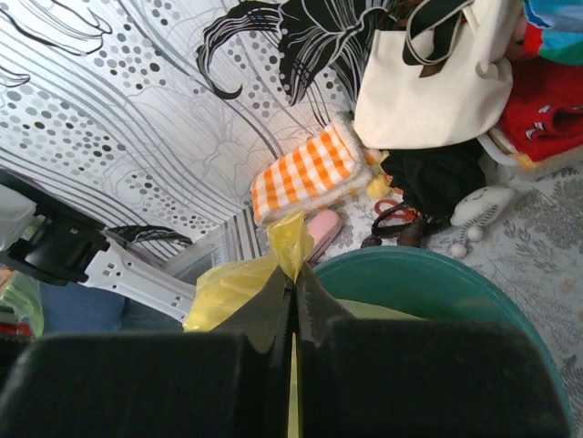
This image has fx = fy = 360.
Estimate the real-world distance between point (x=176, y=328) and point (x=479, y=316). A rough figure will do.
70 centimeters
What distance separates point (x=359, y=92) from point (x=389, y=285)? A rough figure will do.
53 centimeters
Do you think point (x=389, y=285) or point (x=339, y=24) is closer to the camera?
Point (x=389, y=285)
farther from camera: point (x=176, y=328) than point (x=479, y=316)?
Yes
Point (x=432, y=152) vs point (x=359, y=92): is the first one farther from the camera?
No
